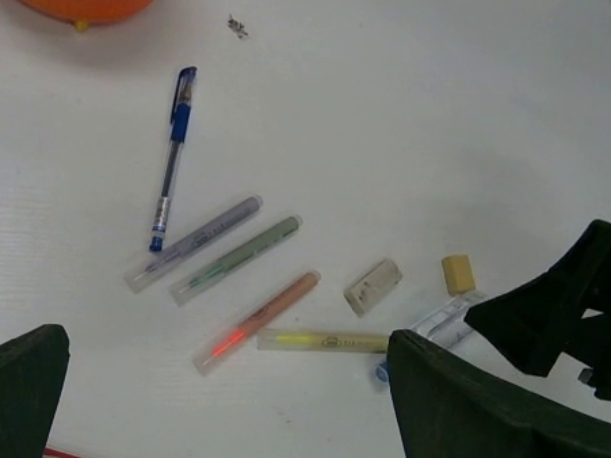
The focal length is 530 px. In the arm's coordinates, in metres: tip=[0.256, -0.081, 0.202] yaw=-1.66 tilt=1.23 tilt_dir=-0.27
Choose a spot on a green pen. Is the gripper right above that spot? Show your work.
Green pen: at (209, 275)
Going straight down, the gripper lands at: (90, 393)
Offset right in the picture ≈ 0.071 m
Offset up in the picture ≈ 0.082 m
Picture right, in the arm's axes = (cos(yaw), sin(yaw)) = (cos(-1.66), sin(-1.66)) = (-0.089, -0.996)
Picture up, in the arm's axes = (-sin(yaw), cos(yaw)) = (0.996, -0.089)
Move = offset right × picture right + offset up × picture up = 0.071 × (-0.089, -0.996) + 0.082 × (0.996, -0.089) = (0.075, -0.078) m
Goal = tip + move = (0.256, -0.081) + (0.075, -0.078) = (0.331, -0.159) m
Length of the move = √(0.075² + (-0.078)²) = 0.108 m
Lined up (within 0.02 m)? 0.108 ≥ 0.02, so no
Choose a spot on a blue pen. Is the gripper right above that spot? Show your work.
Blue pen: at (182, 106)
Going straight down, the gripper lands at: (90, 393)
Offset right in the picture ≈ 0.044 m
Offset up in the picture ≈ 0.205 m
Picture right, in the arm's axes = (cos(yaw), sin(yaw)) = (cos(-1.66), sin(-1.66)) = (-0.089, -0.996)
Picture up, in the arm's axes = (-sin(yaw), cos(yaw)) = (0.996, -0.089)
Move = offset right × picture right + offset up × picture up = 0.044 × (-0.089, -0.996) + 0.205 × (0.996, -0.089) = (0.200, -0.062) m
Goal = tip + move = (0.256, -0.081) + (0.200, -0.062) = (0.456, -0.143) m
Length of the move = √(0.200² + (-0.062)²) = 0.209 m
Lined up (within 0.02 m)? 0.209 ≥ 0.02, so no
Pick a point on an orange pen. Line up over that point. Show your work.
Orange pen: at (256, 321)
Going straight down, the gripper lands at: (90, 393)
Offset right in the picture ≈ 0.106 m
Offset up in the picture ≈ 0.053 m
Picture right, in the arm's axes = (cos(yaw), sin(yaw)) = (cos(-1.66), sin(-1.66)) = (-0.089, -0.996)
Picture up, in the arm's axes = (-sin(yaw), cos(yaw)) = (0.996, -0.089)
Move = offset right × picture right + offset up × picture up = 0.106 × (-0.089, -0.996) + 0.053 × (0.996, -0.089) = (0.043, -0.110) m
Goal = tip + move = (0.256, -0.081) + (0.043, -0.110) = (0.299, -0.191) m
Length of the move = √(0.043² + (-0.110)²) = 0.118 m
Lined up before the move (within 0.02 m)? 0.118 ≥ 0.02, so no
